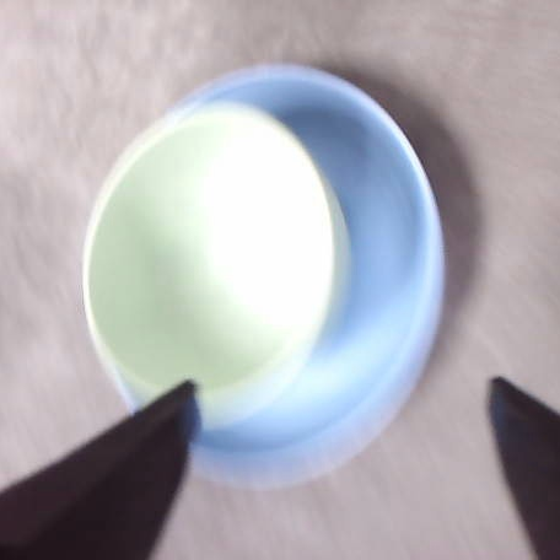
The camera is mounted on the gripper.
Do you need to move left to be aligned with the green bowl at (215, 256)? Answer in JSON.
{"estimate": true}

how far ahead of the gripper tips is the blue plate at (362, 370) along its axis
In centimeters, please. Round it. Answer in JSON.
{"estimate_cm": 11}

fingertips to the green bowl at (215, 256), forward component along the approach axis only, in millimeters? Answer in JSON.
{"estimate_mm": 168}

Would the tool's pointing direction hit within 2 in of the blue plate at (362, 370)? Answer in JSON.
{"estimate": false}

